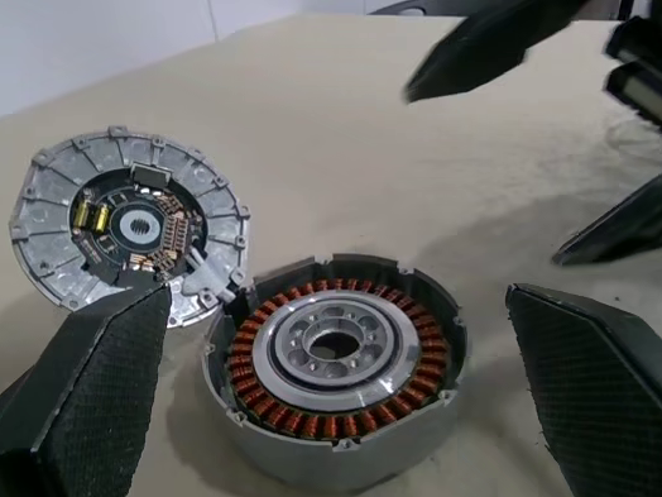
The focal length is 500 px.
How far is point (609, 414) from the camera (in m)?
0.070
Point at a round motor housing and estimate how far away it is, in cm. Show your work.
Pixel: (334, 359)
Edge pixels: (207, 349), (457, 393)
Apparent size = sqrt((457 - 207)**2 + (393 - 349)**2) = 254 px
Physical size ~ 8.7 cm
Distance from the camera = focal length * physical size / apparent size = 500 * 8.7 / 254 = 17.1 cm
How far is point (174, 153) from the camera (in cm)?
22.5
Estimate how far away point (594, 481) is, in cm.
7.3
